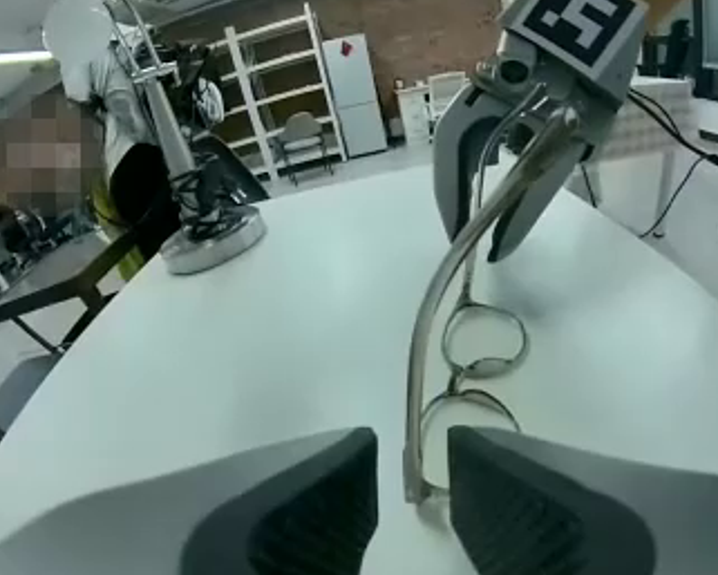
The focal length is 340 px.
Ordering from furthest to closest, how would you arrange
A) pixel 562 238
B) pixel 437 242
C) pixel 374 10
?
pixel 374 10, pixel 437 242, pixel 562 238

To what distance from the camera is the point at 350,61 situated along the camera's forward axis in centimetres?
360.4

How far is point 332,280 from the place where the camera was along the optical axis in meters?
0.325

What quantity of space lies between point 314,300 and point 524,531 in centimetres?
25.5

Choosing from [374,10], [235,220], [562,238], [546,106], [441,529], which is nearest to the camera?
[441,529]

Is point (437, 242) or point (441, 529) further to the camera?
point (437, 242)

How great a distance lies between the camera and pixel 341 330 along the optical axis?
0.263 meters

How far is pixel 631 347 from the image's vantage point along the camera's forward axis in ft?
0.548

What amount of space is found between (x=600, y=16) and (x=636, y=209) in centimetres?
228.5

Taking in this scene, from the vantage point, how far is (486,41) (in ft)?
12.660

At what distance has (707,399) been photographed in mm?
122

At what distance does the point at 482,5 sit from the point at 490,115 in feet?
17.575

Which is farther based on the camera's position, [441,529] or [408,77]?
[408,77]

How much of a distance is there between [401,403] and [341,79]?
4.396 metres

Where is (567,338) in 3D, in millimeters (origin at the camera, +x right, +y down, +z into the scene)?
(132, 36, 191)

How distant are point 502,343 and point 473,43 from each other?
208.29 inches

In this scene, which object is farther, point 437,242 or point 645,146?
point 645,146

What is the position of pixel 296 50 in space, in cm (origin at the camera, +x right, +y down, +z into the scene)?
(-88.9, -301.9, 375.2)

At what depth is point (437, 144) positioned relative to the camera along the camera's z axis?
0.693 feet

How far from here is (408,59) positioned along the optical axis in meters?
4.029

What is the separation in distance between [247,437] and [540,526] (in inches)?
6.99

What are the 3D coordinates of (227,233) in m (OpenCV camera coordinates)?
(-0.175, -0.068, 0.434)

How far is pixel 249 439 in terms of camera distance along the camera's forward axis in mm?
197
